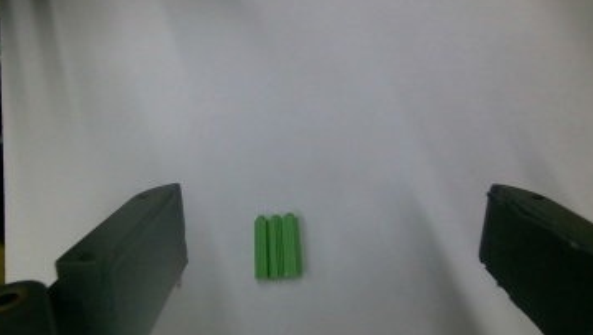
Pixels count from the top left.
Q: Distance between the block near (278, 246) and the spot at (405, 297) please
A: 5.4 centimetres
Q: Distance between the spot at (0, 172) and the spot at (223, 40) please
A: 25.0 centimetres
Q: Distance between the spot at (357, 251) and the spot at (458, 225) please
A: 4.1 centimetres
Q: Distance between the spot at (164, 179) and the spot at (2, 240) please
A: 22.8 centimetres
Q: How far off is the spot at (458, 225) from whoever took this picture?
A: 14.0 centimetres
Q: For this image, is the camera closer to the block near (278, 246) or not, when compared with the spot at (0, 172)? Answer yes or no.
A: Yes
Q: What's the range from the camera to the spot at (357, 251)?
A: 14.4 centimetres
